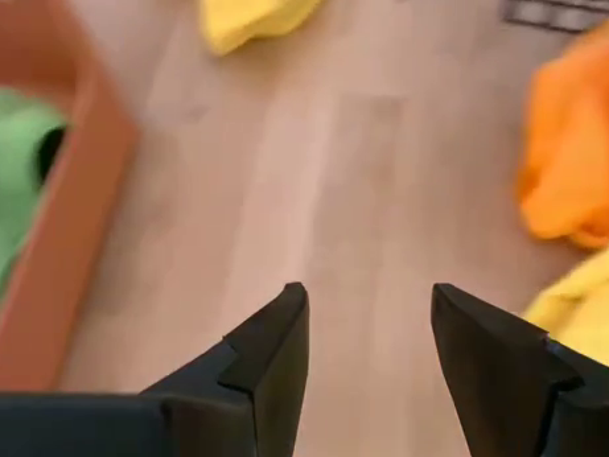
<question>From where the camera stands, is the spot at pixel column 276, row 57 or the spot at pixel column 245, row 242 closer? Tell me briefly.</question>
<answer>Closer: the spot at pixel column 245, row 242</answer>
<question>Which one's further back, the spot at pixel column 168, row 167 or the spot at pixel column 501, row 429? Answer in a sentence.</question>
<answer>It would be the spot at pixel column 168, row 167.</answer>
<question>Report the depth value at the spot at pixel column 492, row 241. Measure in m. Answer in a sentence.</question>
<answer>It's 0.267 m away.</answer>
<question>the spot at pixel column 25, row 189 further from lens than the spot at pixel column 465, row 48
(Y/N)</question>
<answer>N</answer>
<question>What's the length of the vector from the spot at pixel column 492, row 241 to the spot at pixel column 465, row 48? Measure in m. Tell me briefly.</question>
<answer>roughly 0.155 m</answer>
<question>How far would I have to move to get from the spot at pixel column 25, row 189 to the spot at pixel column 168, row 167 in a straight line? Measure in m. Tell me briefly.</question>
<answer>0.092 m</answer>
